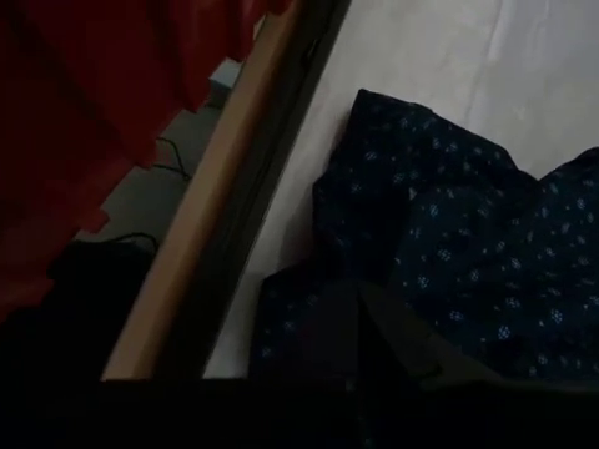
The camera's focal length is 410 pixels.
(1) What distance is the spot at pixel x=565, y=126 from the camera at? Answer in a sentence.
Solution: The distance between the lens and the spot at pixel x=565, y=126 is 26 centimetres.
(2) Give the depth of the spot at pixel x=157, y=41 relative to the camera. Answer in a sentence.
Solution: In camera coordinates, the spot at pixel x=157, y=41 has a depth of 13 centimetres.
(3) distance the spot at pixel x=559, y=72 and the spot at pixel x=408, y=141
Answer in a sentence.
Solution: Measured in 3D, the distance from the spot at pixel x=559, y=72 to the spot at pixel x=408, y=141 is 15 centimetres.
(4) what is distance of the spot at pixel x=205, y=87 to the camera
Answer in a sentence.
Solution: Relative to the camera, the spot at pixel x=205, y=87 sits at a depth of 18 centimetres.
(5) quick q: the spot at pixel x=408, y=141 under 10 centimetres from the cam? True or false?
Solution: false
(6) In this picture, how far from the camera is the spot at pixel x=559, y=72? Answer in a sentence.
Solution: The estimated depth of the spot at pixel x=559, y=72 from the camera is 26 centimetres.
